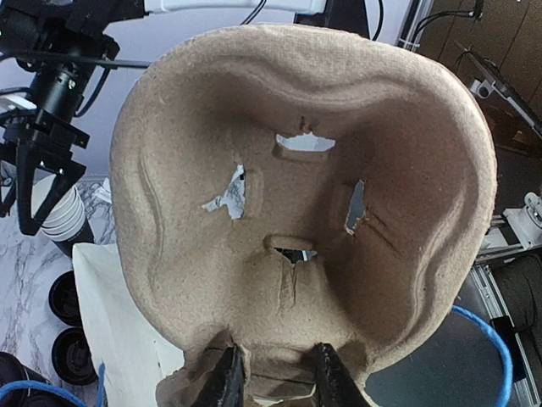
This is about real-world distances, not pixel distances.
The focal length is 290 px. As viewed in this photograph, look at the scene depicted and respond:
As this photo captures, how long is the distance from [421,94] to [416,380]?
0.516 meters

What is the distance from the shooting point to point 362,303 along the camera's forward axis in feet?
0.324

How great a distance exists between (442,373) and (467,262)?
1.674ft

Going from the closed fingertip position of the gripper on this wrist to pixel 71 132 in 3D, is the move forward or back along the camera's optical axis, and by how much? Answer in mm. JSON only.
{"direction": "forward", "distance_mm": 103}

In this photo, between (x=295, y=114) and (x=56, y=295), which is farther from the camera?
(x=56, y=295)

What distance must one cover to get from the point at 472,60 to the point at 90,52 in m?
0.713

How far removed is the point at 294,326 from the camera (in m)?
0.098

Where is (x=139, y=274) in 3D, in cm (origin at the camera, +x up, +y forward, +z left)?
(-2.0, 8.0, 4.2)

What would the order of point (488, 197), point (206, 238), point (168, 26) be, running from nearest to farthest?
point (488, 197) → point (206, 238) → point (168, 26)

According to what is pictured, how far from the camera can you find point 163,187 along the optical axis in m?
0.076

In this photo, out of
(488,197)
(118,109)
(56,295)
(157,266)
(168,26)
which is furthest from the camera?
(118,109)

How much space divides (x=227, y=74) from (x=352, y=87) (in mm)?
30

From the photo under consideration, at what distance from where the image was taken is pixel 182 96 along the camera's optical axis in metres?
0.067

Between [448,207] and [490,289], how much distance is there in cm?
70.2

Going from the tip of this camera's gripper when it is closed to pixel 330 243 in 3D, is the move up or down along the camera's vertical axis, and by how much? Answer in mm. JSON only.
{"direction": "up", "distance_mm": 38}

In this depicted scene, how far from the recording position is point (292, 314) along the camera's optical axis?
0.336 feet

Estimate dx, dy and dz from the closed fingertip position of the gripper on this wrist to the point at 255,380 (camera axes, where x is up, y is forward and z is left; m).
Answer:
(-0.011, 0.001, 0.009)

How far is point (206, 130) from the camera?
84 mm

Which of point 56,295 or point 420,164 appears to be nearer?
point 420,164

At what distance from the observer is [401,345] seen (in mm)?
82

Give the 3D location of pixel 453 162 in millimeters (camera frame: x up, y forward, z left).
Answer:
(12, 65, -47)

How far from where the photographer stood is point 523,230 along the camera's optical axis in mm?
647

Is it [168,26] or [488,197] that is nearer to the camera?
[488,197]

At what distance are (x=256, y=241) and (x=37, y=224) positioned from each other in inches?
8.09

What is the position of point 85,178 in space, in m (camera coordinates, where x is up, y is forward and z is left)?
(0.075, 0.585, 0.463)

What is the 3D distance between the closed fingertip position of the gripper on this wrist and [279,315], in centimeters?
1.6

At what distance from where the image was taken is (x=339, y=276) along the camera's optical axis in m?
0.114
